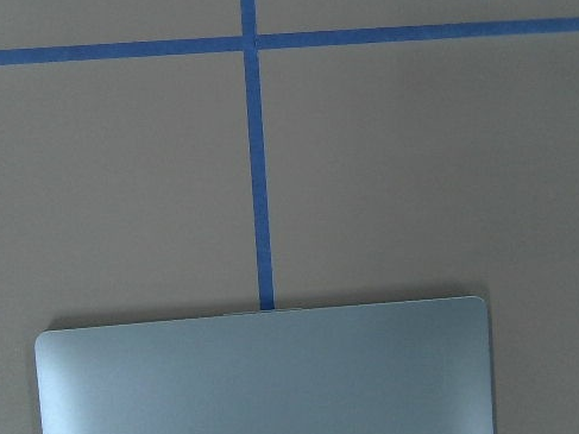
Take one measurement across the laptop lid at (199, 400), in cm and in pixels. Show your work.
Actual span ≈ 30.6 cm
Edge pixels: (40, 407), (490, 388)
Span in pixels = √((490 - 40)² + (407 - 388)²) = 450 px
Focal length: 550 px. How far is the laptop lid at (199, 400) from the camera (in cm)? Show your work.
Distance from the camera = focal length × actual span / span in pixels = 550 × 30.6 / 450 = 37.4 cm
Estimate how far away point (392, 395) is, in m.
0.38
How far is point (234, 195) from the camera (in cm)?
37.7
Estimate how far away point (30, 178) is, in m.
0.37
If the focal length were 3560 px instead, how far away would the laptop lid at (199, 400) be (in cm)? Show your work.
Distance from the camera = focal length × actual span / span in pixels = 3560 × 30.6 / 450 = 242.1 cm
